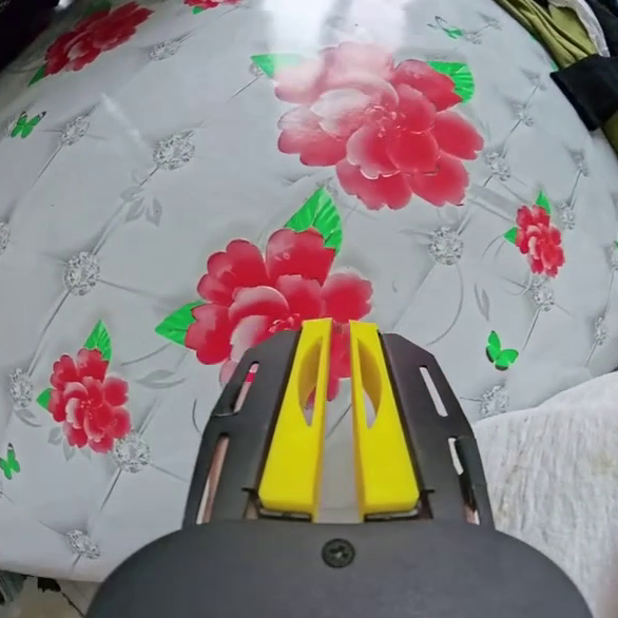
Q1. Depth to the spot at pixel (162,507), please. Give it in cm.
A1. 17.1

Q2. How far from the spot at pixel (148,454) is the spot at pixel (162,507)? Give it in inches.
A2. 1.7

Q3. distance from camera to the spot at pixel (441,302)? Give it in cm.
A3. 20.4

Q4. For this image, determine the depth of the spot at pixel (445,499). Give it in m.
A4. 0.055

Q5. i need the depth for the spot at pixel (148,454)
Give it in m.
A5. 0.175

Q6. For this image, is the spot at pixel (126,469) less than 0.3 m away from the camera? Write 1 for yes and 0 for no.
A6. 1

